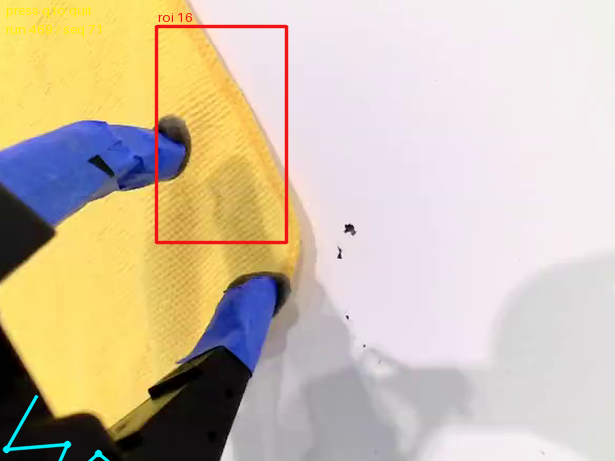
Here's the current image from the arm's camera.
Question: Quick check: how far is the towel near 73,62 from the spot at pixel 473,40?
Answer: About 0.141 m.

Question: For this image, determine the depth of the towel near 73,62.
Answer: I'd say 0.174 m.

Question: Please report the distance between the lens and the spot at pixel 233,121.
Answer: Approximately 0.145 m.

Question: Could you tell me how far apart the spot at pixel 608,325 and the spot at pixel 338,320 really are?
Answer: Estimated: 0.068 m.

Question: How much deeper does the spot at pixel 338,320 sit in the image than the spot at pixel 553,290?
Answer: Just about 0.030 m.

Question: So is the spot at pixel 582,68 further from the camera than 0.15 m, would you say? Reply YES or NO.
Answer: NO

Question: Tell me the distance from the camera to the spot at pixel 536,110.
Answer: The depth is 0.108 m.

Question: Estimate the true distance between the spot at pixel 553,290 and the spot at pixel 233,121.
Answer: approx 0.099 m

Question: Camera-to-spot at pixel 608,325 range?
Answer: It's roughly 0.108 m from the lens.

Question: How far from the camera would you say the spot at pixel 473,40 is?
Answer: Its depth is about 0.112 m.

